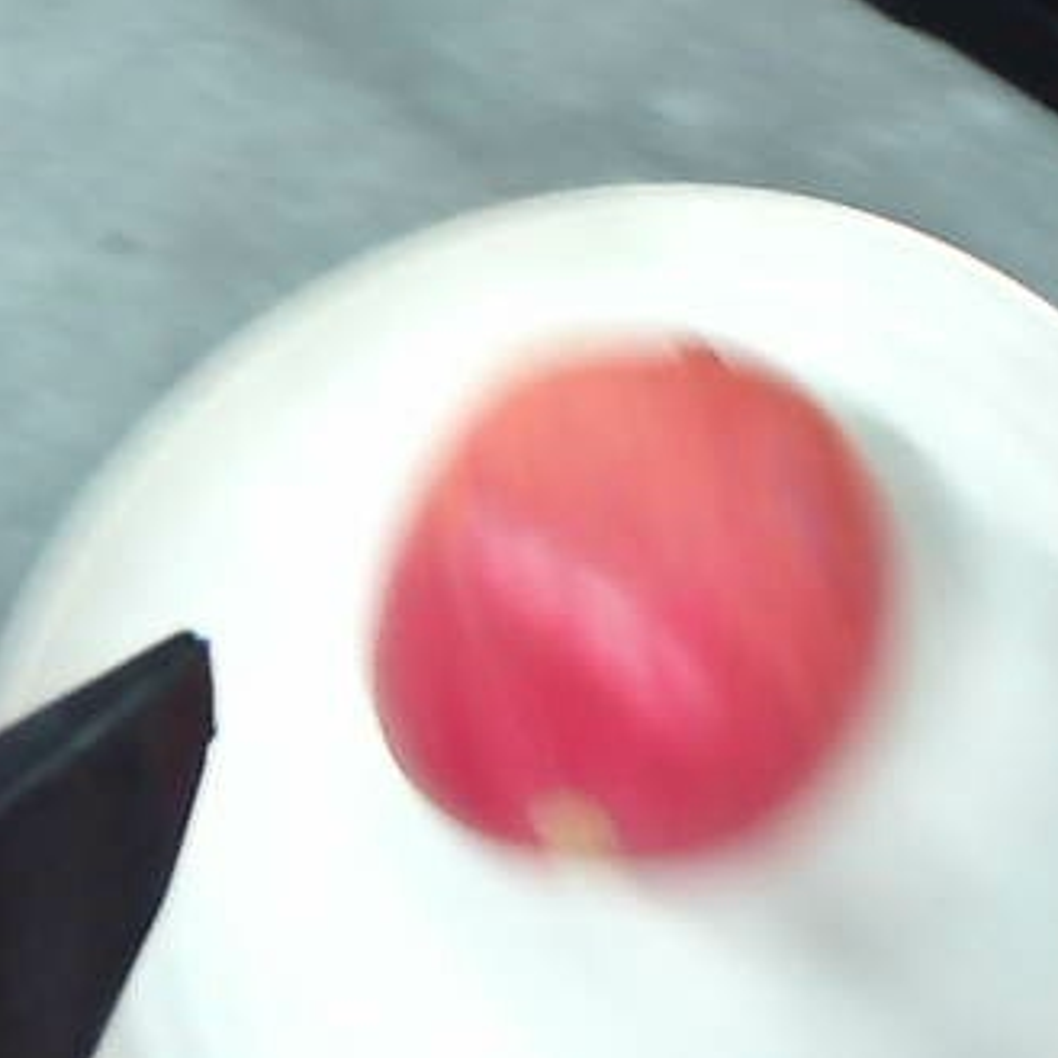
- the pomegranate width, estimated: 7 cm
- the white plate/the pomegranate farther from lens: The white plate
